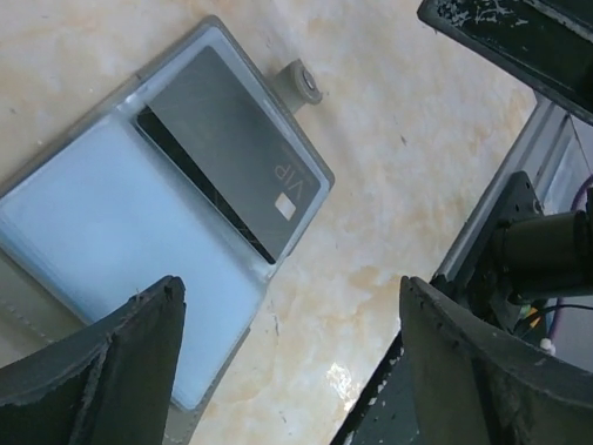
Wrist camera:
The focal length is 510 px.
farthest of the point at 22,250 and the point at 321,244: The point at 321,244
estimated depth of the point at 346,396: 10.3 inches
depth at the point at 164,213: 7.4 inches
closest to lens, the point at 334,280 or the point at 416,247: The point at 334,280
the point at 450,203 depth estimate: 14.7 inches
dist the point at 346,396 to the point at 321,244: 3.1 inches
